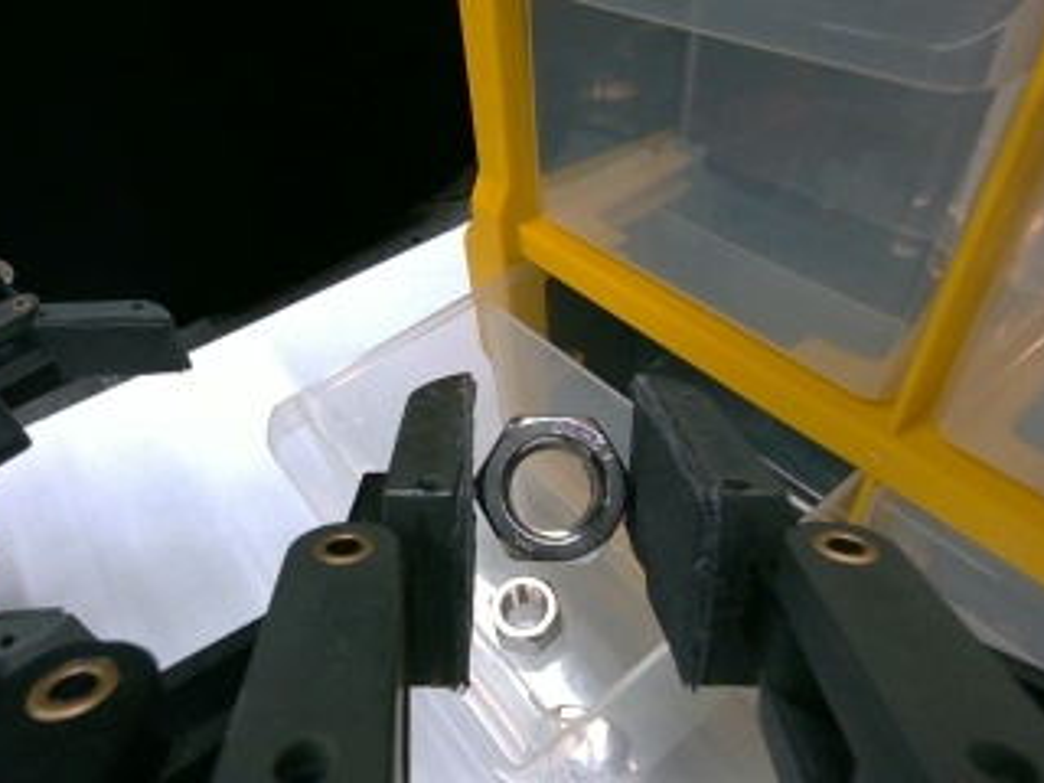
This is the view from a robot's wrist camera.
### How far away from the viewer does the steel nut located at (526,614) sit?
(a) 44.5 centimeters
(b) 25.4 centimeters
b

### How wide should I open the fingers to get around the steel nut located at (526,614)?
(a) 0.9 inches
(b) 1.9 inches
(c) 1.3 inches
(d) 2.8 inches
a

